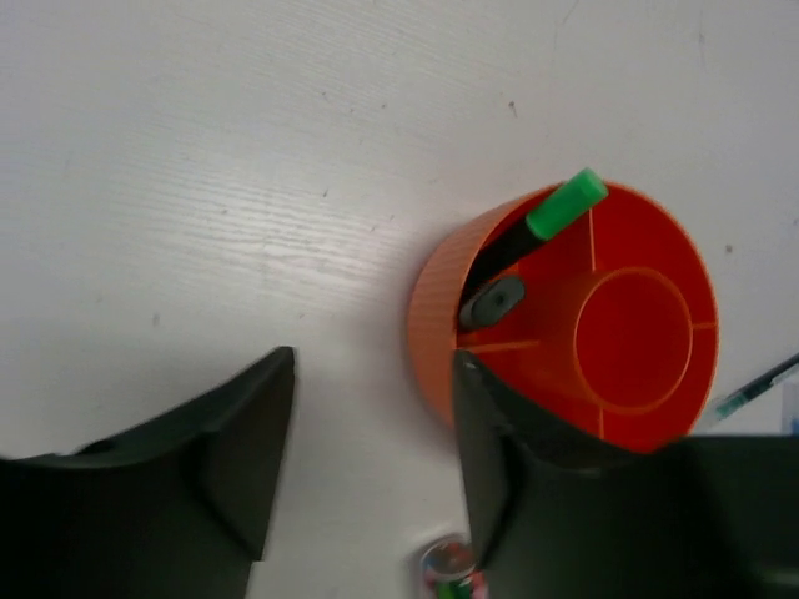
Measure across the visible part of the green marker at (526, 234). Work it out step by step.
Actual size ~ 1.6 cm
Edges: (516, 221), (537, 248)
Size in the image = sqrt((537 - 516)**2 + (248 - 221)**2) = 34 px
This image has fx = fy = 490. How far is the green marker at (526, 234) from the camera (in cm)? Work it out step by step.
Depth = focal length * actual size / size in the image = 490 * 1.6 / 34 = 23.1 cm
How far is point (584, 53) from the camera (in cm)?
34.2
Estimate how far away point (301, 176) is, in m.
0.292
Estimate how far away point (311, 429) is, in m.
0.293
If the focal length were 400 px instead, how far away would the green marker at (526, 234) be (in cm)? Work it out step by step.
Depth = focal length * actual size / size in the image = 400 * 1.6 / 34 = 18.8 cm
